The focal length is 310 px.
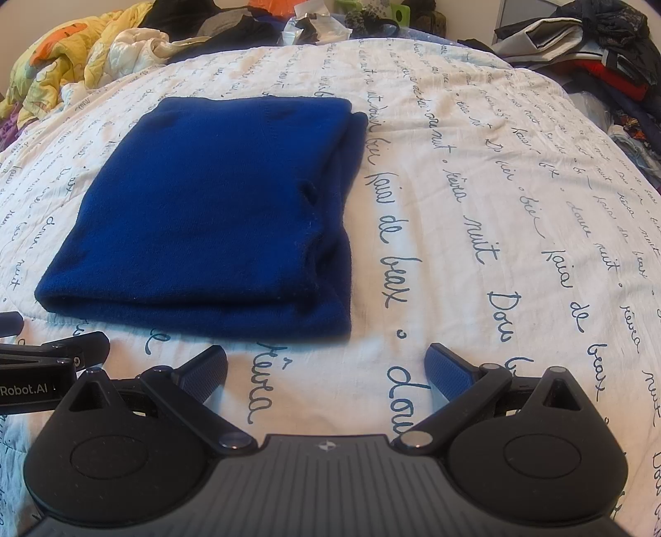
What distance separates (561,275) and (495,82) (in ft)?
1.587

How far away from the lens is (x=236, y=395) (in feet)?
0.429

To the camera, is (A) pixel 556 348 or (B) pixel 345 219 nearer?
(A) pixel 556 348

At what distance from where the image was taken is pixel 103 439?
0.046m

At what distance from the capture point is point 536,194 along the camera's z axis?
225 mm

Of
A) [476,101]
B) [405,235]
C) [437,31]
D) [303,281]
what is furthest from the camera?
[437,31]

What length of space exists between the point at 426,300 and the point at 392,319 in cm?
2.3

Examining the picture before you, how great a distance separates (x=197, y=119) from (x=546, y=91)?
2.319 ft

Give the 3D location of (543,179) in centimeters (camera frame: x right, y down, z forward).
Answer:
(21.1, -9.6, 24.1)

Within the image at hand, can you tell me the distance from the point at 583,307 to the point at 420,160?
6.93 inches

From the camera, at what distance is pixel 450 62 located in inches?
19.67

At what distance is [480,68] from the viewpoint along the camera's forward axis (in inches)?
19.58

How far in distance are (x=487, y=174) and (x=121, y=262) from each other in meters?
0.287

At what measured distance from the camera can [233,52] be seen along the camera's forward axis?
0.541m

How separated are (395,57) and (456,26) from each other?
2.226m

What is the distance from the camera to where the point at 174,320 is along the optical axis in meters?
0.142

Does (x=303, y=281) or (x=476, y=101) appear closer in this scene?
(x=303, y=281)

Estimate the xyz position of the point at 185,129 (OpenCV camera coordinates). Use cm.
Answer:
(-12.8, -13.1, 23.0)

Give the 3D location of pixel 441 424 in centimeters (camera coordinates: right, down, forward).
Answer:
(2.5, 3.4, 6.2)

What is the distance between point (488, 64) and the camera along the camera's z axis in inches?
21.04

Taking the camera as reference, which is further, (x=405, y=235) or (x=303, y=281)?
(x=405, y=235)

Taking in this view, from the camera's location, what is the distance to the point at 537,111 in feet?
1.227

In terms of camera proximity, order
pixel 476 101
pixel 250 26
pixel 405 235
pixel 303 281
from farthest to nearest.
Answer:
pixel 250 26 → pixel 476 101 → pixel 405 235 → pixel 303 281
